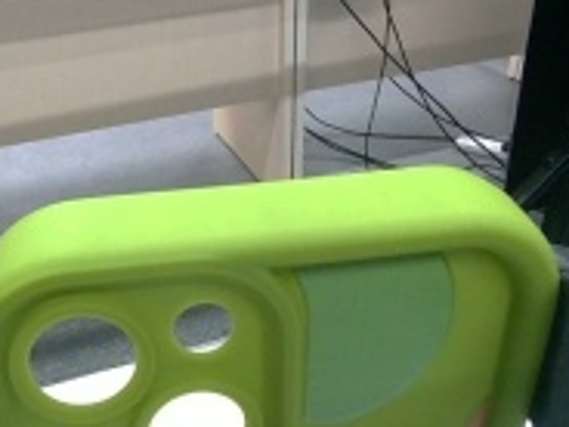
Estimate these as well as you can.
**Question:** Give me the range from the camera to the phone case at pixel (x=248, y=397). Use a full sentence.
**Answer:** Looking through the camera, the phone case at pixel (x=248, y=397) is about 0.3 feet away.

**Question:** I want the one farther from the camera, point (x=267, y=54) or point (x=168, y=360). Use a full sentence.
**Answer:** Of point (x=267, y=54) and point (x=168, y=360), the one farther from the camera is point (x=267, y=54).

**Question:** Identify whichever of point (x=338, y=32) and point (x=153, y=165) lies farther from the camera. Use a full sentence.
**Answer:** Measured from the camera, the farther of point (x=338, y=32) and point (x=153, y=165) is point (x=153, y=165).

